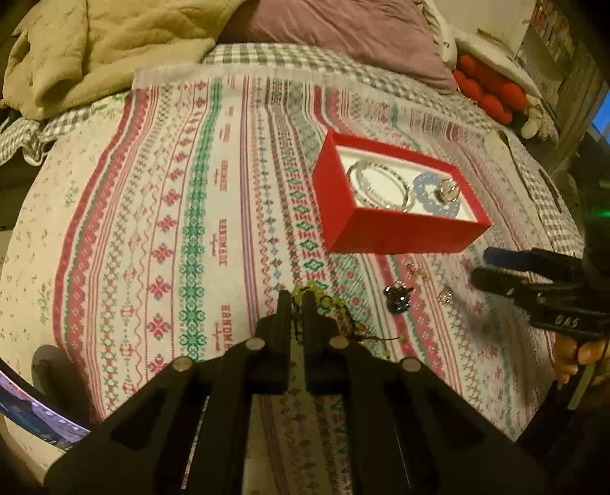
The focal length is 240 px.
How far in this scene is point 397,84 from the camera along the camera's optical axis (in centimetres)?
39.9

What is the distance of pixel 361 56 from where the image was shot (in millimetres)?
479

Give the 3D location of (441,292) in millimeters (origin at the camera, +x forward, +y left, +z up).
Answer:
(193, -143, -51)

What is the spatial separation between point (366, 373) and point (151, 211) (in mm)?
200

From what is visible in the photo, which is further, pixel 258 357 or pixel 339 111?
pixel 339 111

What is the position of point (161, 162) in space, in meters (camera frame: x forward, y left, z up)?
(0.210, 0.141, 0.082)

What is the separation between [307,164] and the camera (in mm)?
242

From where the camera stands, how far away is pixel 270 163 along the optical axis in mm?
229

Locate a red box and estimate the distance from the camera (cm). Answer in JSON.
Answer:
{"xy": [385, 230], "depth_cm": 17.0}

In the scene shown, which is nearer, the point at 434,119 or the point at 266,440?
the point at 266,440

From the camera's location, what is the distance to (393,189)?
0.200 meters

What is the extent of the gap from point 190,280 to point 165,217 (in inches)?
2.45

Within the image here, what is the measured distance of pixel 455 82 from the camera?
1.869 ft

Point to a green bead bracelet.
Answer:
(328, 303)

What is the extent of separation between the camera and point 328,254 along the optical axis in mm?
189

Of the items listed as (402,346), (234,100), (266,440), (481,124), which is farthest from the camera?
(481,124)

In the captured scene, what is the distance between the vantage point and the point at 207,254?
169mm

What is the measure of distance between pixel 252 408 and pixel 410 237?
17.7 centimetres

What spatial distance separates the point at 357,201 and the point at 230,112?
23.3 centimetres
